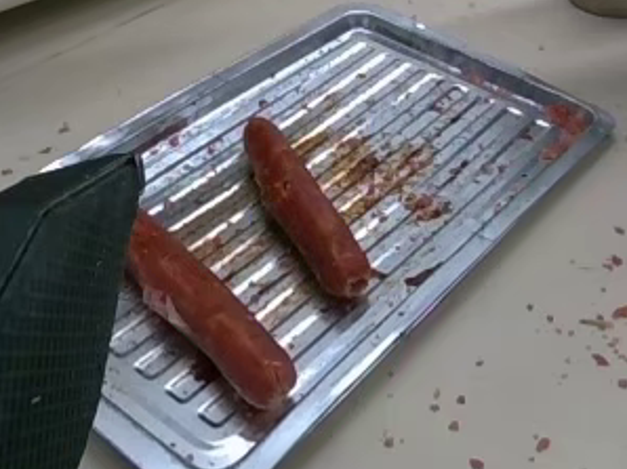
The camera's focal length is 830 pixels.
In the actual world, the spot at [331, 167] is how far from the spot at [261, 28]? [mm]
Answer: 126
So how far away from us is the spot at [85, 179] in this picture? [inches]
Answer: 3.4
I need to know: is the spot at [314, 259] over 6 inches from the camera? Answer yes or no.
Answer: yes
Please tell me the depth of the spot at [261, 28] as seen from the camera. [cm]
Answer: 40.2
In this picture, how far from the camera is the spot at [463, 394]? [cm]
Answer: 23.3
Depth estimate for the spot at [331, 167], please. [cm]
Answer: 30.7
